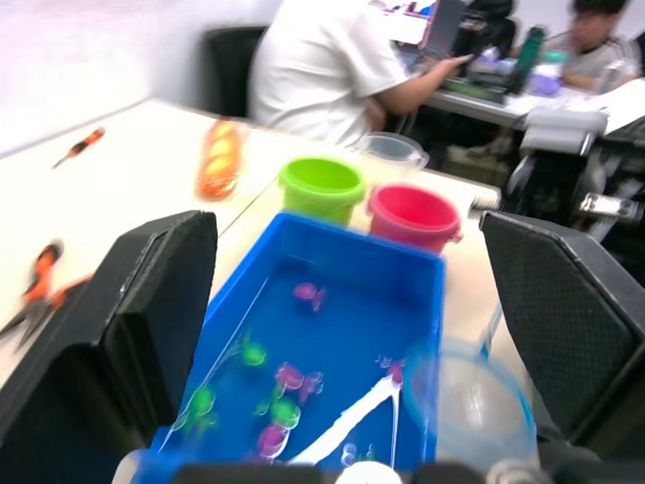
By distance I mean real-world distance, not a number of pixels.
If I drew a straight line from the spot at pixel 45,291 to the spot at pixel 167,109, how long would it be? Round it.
approximately 58 cm
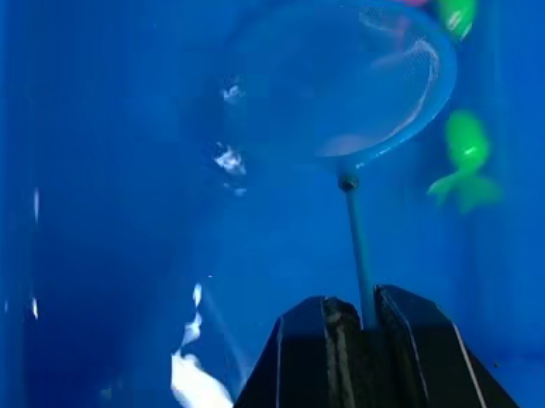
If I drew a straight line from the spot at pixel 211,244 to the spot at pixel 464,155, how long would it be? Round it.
approximately 11 cm
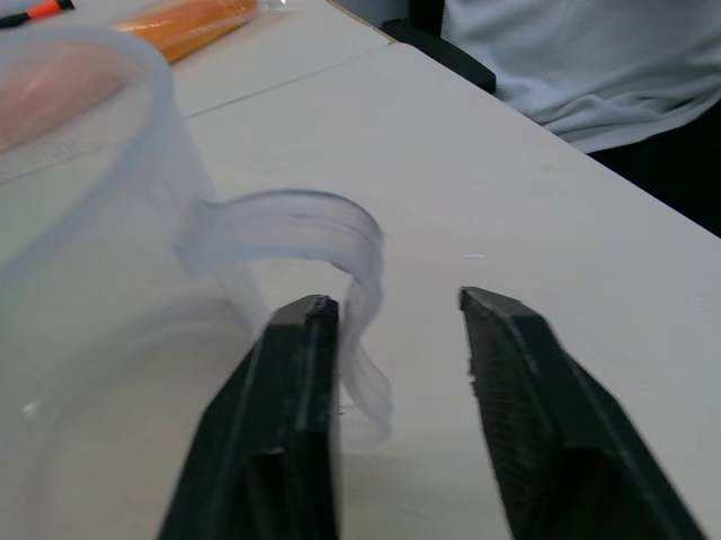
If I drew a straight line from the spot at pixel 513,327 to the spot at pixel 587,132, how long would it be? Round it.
approximately 50 cm
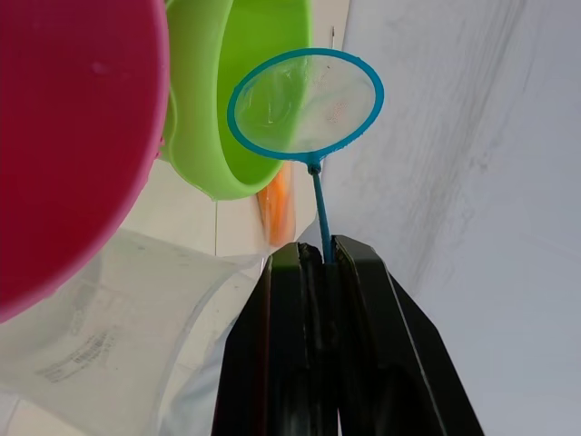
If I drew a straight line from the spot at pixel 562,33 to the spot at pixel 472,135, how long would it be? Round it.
approximately 18 cm
